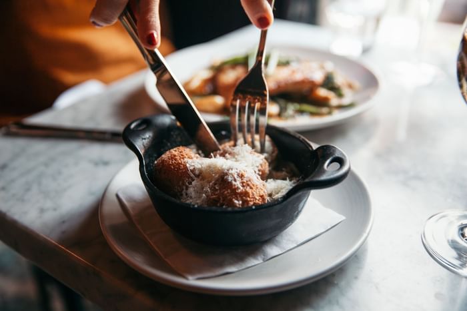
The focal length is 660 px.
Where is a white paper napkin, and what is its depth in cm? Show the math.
Location: (219, 256)
Opposite edges: (139, 230), (343, 220)
Size in pixels = sqrt((343 - 139)^2 + (230 - 220)^2) = 204 px
Actual size: about 15.2 cm
Distance from the camera = focal length * actual size / size in pixels = 660 * 15.2 / 204 = 49.2 cm
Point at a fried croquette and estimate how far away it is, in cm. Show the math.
Location: (237, 190)
Opposite edges: (209, 192), (265, 188)
Size in pixels = sqrt((265 - 209)^2 + (192 - 188)^2) = 56 px
Actual size: about 4.0 cm
Distance from the camera = focal length * actual size / size in pixels = 660 * 4.0 / 56 = 47.1 cm
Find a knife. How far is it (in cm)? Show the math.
Location: (172, 90)
Opposite edges: (123, 12), (212, 152)
Size in pixels = sqrt((212 - 123)^2 + (152 - 12)^2) = 166 px
Actual size: about 14.0 cm
Distance from the camera = focal length * actual size / size in pixels = 660 * 14.0 / 166 = 55.7 cm
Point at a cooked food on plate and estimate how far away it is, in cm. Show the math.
Location: (282, 86)
Opposite edges: (185, 83), (357, 88)
Size in pixels = sqrt((357 - 185)^2 + (88 - 83)^2) = 172 px
Actual size: about 21.2 cm
Distance from the camera = focal length * actual size / size in pixels = 660 * 21.2 / 172 = 81.3 cm
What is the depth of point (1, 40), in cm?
99.7
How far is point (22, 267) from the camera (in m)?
1.046
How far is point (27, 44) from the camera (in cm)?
100.3
